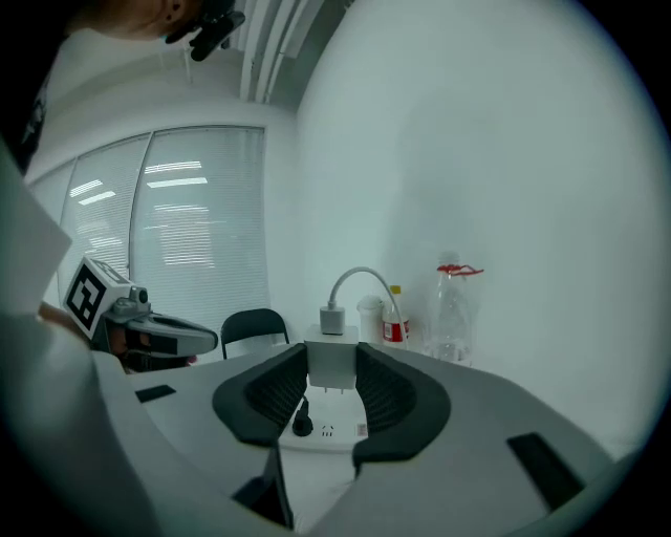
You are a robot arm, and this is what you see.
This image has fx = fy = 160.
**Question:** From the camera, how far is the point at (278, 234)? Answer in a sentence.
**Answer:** From where the picture was taken, the point at (278, 234) is about 1.180 m away.

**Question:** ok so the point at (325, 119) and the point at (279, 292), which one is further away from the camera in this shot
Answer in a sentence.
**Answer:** Given the point at (325, 119) and the point at (279, 292), the farther one from the lens is the point at (279, 292).

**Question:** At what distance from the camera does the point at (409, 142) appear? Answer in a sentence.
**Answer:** Looking through the camera, the point at (409, 142) is about 0.297 m away.

